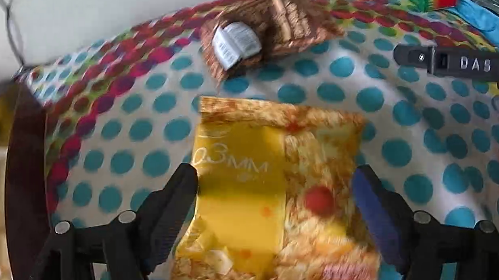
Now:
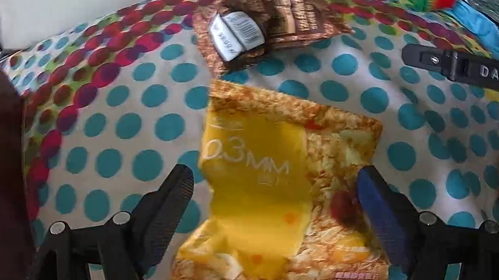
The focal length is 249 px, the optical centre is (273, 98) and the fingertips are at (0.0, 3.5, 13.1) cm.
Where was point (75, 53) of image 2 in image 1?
[93, 67]
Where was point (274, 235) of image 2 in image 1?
[256, 229]
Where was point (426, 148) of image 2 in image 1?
[421, 145]
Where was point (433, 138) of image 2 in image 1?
[429, 134]
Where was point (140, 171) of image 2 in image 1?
[150, 169]
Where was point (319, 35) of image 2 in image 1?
[312, 40]
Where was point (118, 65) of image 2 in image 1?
[133, 77]
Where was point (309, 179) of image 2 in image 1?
[286, 176]
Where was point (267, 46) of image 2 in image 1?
[264, 54]
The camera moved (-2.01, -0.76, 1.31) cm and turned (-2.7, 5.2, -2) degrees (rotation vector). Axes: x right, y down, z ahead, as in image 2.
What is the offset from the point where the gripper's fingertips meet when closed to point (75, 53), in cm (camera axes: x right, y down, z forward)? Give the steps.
Same point in image 1: (93, 67)
Lens distortion: too large to triangulate
Estimated depth: about 22.2 cm
Right of the camera: about -23.6 cm
Down from the camera: about -5.3 cm
From the fingertips = (right, down, depth) - fingertips = (-23.6, -5.3, 22.2) - (0.0, 3.5, 13.1) = (-23.6, -8.8, 9.1) cm
If I closed now, would that point be between the fingertips? no
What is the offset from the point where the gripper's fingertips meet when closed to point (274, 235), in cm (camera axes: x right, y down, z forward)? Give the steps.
Same point in image 1: (256, 229)
Lens distortion: large, but it mostly cancels out here
Corrected for the turn = (256, 229) rotated by (2.7, -5.2, 2) degrees = (229, 215)
Shift in x = 229 - 274 = -45 px
Pixels from centre = 229 - 273 = -44 px
Depth = (focal length * move right - pixels from centre * move ahead) / shift = (249 * (-2.01) - (-44) * 1.31) / (-45) = (-500.49 - (-57.64)) / (-45) = -442.85 / (-45) = 9.8 cm
Right of the camera: about 0.0 cm
Down from the camera: about 6.1 cm
From the fingertips = (right, down, depth) - fingertips = (0.0, 6.1, 9.8) - (0.0, 3.5, 13.1) = (0.0, 2.6, -3.3) cm
If I closed now, would that point be between the fingertips? maybe
